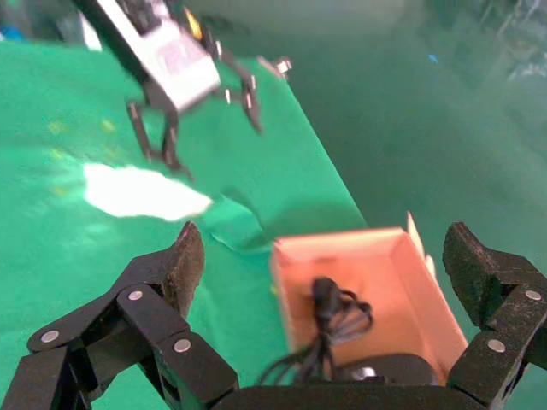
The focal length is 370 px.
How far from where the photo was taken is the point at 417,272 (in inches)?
17.56

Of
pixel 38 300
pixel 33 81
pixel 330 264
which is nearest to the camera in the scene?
pixel 38 300

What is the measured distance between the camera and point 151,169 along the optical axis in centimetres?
51.4

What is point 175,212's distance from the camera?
0.474 metres

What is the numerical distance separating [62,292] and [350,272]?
12.46 inches

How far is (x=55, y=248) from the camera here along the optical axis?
0.411 m

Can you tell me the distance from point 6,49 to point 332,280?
63.2 cm

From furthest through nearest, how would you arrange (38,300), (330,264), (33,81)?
(33,81) > (330,264) > (38,300)

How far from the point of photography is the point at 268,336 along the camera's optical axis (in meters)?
0.393

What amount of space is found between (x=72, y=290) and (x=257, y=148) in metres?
0.323

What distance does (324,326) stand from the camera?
0.384 m

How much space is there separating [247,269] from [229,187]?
13.0 centimetres

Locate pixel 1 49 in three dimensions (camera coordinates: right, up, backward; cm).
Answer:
(-43.2, 24.8, -62.1)

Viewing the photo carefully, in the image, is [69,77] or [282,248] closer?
[282,248]

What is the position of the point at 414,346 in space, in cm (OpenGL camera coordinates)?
(16.1, -16.1, -41.1)

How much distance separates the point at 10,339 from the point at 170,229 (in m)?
0.182

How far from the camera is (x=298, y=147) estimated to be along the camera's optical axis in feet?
2.008

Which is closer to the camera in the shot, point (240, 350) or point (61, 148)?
point (240, 350)

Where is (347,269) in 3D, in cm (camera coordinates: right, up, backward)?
(9.4, -8.2, -46.5)

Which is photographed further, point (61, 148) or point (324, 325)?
point (61, 148)

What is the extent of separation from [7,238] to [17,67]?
0.334 metres

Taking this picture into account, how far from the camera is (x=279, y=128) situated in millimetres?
636

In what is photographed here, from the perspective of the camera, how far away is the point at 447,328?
1.312 feet
